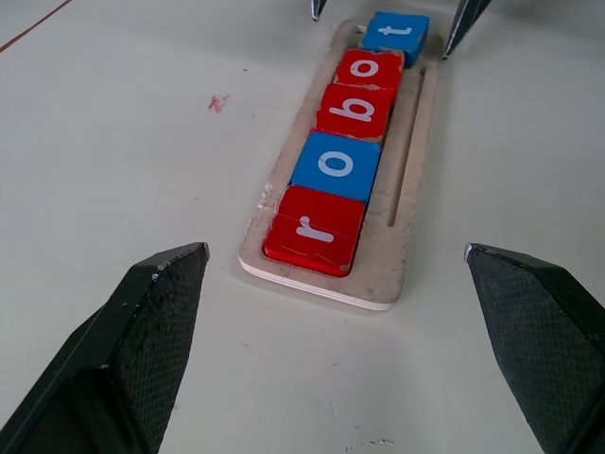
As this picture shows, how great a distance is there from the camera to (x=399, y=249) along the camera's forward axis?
0.14 metres

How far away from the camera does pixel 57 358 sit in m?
0.06

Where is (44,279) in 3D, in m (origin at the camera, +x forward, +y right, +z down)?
(0.137, -0.096, 0.019)

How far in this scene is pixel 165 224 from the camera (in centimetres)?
15.0

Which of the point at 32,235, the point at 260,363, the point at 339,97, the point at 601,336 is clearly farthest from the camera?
the point at 339,97

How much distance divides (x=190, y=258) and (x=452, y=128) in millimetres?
149

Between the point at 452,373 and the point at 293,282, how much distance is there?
61mm

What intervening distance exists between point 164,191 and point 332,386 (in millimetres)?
103

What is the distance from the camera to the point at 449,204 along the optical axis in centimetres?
15.9

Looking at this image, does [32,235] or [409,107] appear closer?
[32,235]

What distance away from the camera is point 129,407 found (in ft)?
0.20

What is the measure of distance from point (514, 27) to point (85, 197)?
0.850 ft

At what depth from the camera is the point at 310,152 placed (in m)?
0.16

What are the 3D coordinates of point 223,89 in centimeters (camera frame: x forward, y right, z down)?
(19.3, -4.1, -7.3)

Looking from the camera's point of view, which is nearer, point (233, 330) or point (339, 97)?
point (233, 330)

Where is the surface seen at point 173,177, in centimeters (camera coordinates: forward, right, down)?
(16.3, -5.6, -2.3)

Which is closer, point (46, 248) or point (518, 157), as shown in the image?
point (46, 248)

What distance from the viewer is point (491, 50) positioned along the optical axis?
8.48 inches

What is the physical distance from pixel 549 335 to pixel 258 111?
0.514 feet

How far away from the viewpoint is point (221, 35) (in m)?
0.22

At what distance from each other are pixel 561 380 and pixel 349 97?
0.14 m

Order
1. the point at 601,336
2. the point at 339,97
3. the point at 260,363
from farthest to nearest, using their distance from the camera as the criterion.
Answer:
the point at 339,97 → the point at 260,363 → the point at 601,336

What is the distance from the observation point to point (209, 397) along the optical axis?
11.7cm
